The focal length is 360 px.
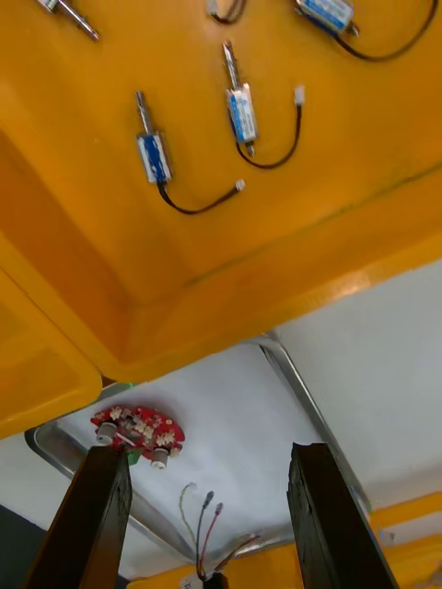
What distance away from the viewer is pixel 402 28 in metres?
0.204

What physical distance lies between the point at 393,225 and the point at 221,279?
4.75 inches

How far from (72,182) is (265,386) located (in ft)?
0.801

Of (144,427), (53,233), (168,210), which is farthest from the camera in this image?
(144,427)

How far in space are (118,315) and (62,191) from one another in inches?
3.67

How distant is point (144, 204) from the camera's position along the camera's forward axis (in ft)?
0.823

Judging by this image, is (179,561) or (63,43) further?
(179,561)

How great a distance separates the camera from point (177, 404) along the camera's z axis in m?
0.353

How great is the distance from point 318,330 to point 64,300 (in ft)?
0.692

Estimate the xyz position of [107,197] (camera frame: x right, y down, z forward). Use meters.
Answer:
(-0.072, -0.060, 0.247)

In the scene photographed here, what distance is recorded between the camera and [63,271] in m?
0.225

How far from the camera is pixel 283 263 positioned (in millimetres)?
250

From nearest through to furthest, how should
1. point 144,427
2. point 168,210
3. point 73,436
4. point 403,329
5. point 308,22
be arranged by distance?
point 308,22
point 168,210
point 403,329
point 144,427
point 73,436

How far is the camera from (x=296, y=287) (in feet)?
0.734

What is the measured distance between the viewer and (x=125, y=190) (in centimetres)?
24.5

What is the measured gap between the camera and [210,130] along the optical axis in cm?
22.7

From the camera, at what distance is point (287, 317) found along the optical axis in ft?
0.737

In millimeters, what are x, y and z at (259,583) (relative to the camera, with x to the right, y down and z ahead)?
(64, 406, 485)

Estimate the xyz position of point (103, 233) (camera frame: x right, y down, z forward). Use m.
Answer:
(-0.078, -0.038, 0.260)

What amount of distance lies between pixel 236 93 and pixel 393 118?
0.106 metres

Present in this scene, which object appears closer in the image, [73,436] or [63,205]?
[63,205]

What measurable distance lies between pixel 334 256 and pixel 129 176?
14.4 centimetres

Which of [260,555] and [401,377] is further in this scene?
[260,555]
